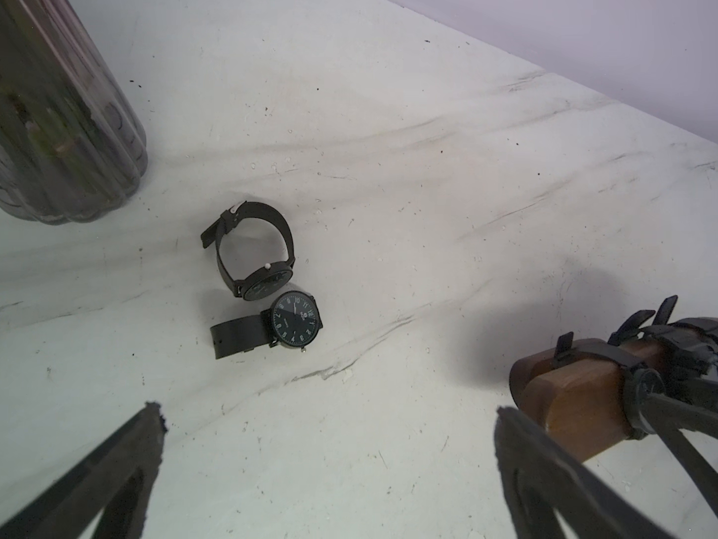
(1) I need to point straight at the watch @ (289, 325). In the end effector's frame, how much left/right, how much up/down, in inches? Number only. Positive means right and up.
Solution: [-1.3, -3.1]
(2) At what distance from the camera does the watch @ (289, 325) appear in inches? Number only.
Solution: 9.8
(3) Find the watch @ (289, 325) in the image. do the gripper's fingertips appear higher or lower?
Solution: lower
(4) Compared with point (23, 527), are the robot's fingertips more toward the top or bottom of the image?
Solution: top
